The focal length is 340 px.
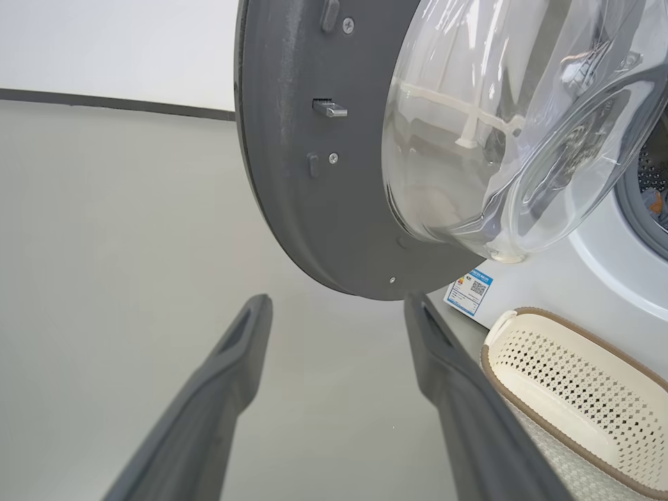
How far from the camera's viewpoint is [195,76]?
1439mm

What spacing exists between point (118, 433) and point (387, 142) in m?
0.547

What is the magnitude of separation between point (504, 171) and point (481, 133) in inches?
1.13

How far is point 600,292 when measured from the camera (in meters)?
0.499

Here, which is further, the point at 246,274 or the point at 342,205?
the point at 246,274

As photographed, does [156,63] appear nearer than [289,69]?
No

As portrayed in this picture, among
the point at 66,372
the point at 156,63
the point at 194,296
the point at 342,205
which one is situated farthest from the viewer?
the point at 156,63

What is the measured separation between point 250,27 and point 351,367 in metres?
0.539

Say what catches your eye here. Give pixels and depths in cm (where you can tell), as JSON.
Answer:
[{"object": "dark skirting strip", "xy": [63, 101]}, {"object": "white wall", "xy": [71, 49], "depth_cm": 130.1}]

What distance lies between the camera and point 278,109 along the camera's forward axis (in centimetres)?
18.2

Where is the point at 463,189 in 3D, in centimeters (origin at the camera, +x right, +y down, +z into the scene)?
(8.9, -4.1, 22.5)

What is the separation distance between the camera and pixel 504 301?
627 mm

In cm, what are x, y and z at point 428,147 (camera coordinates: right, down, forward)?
(6.4, -7.0, 22.4)

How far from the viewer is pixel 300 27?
163 millimetres

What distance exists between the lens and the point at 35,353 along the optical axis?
1.898ft

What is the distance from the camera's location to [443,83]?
20.2cm

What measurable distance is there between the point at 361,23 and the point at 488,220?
148mm

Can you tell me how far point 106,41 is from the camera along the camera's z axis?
1306mm
